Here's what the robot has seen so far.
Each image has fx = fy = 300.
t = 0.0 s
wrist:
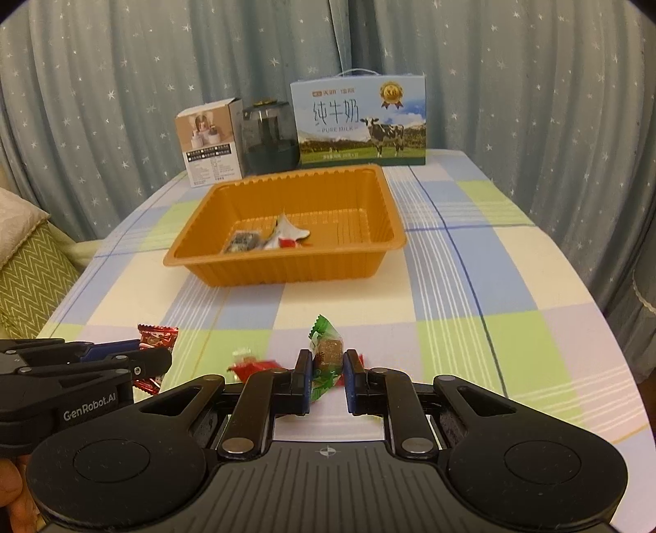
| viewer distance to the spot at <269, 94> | 77.6 centimeters |
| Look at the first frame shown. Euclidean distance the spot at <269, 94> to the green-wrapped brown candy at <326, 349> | 88.5 centimeters |
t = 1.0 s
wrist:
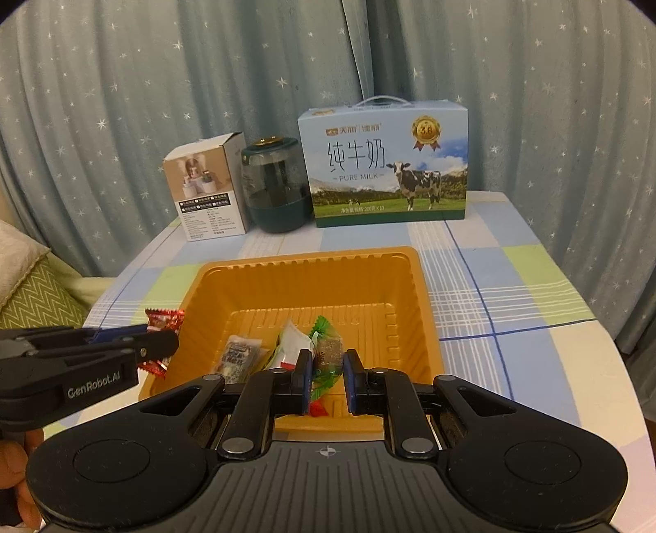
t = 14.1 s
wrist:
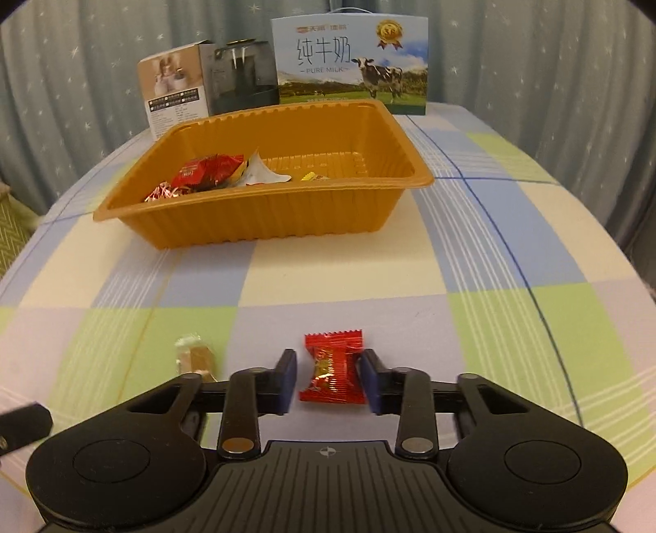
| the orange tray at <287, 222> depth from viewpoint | 23.7 centimeters |
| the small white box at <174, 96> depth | 45.8 centimeters |
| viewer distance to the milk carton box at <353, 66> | 44.4 centimeters |
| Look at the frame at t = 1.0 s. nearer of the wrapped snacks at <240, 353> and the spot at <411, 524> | The spot at <411, 524> |
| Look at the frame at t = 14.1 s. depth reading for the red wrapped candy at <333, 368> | 14.5 centimeters |
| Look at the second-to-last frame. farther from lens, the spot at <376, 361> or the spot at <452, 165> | The spot at <452, 165> |
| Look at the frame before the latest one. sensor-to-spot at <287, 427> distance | 21.0 centimeters |
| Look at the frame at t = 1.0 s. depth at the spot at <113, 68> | 53.3 centimeters |
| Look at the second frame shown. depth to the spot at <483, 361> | 29.2 centimeters |
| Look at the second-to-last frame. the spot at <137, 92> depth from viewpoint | 58.9 centimeters |
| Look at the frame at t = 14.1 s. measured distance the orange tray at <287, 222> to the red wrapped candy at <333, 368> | 13.2 centimeters |
